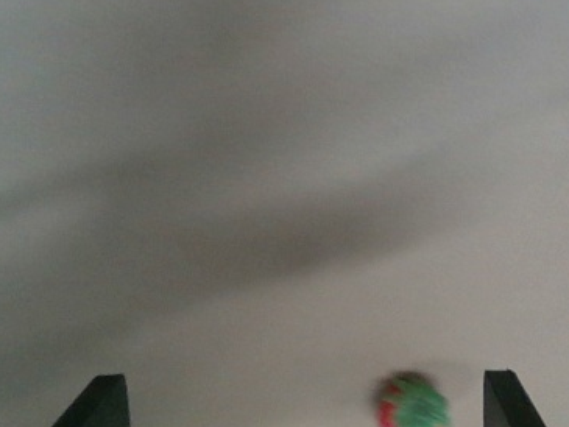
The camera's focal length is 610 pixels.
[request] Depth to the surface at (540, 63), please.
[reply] In camera coordinates, the surface at (540, 63) has a depth of 0.223 m.
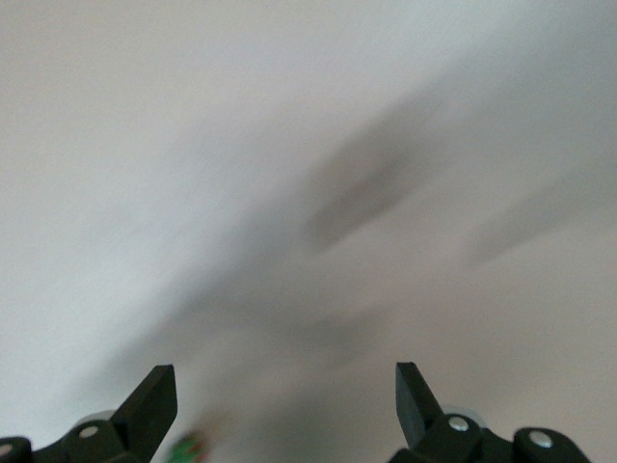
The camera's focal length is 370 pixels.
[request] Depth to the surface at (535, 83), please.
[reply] In camera coordinates, the surface at (535, 83) has a depth of 0.173 m.
